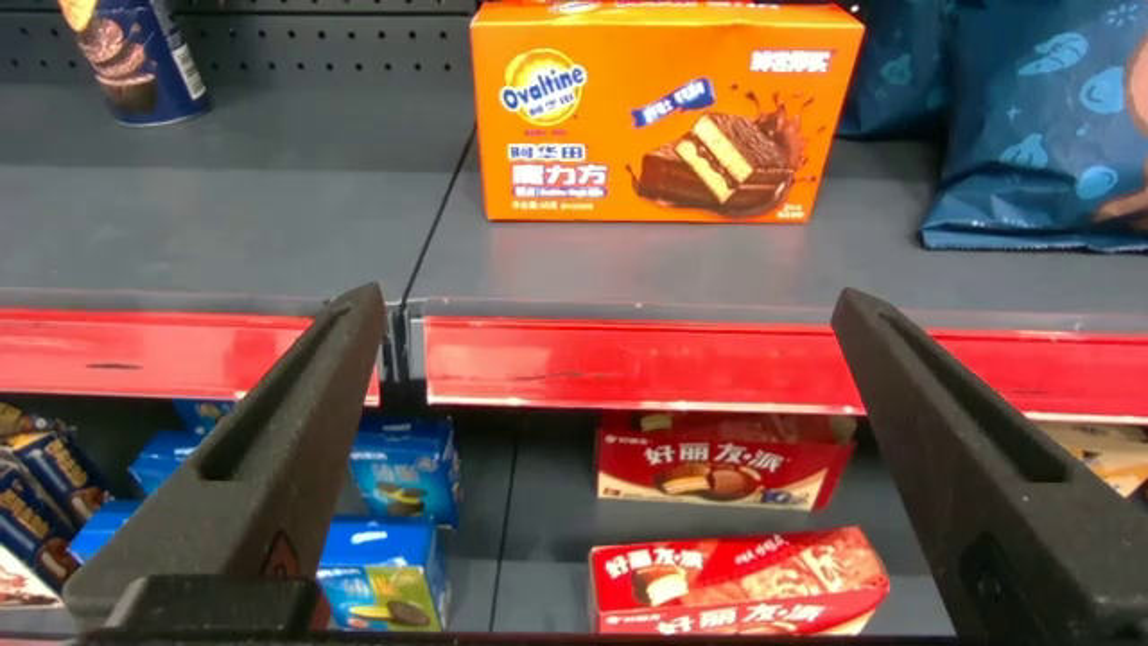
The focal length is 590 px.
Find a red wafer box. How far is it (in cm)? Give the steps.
Position in the image: (779, 584)
Endpoints: (592, 581), (888, 581)
Size in pixels = 888 - 592 = 296 px
Actual size ≈ 24.2 cm
Distance from the camera = focal length × actual size / size in pixels = 590 × 24.2 / 296 = 48.2 cm
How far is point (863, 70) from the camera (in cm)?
40.3
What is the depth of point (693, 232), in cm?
32.1
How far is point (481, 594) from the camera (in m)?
0.576
